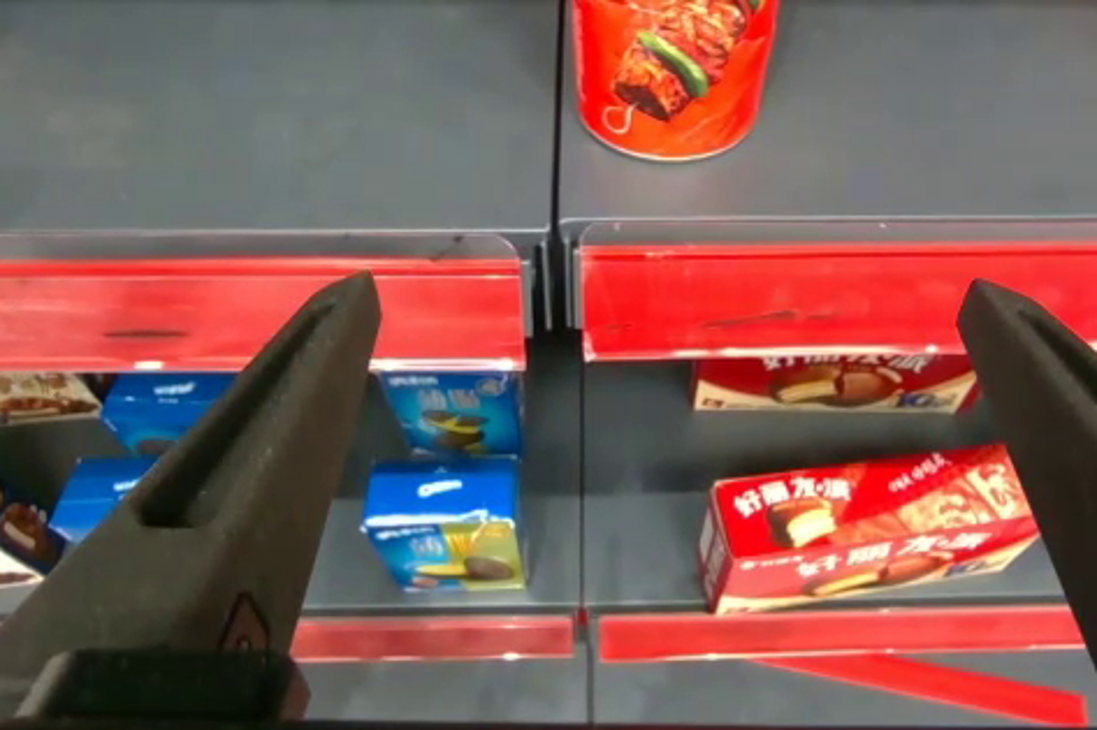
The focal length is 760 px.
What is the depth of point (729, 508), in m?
0.507
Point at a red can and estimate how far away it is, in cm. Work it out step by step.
Pixel: (671, 24)
Edge pixels: (574, 33), (773, 33)
Size in the image = 773 - 574 = 199 px
Physical size: about 6.3 cm
Distance = focal length * physical size / size in the image = 760 * 6.3 / 199 = 24.1 cm
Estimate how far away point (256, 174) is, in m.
0.264
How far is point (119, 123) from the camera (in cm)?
28.0
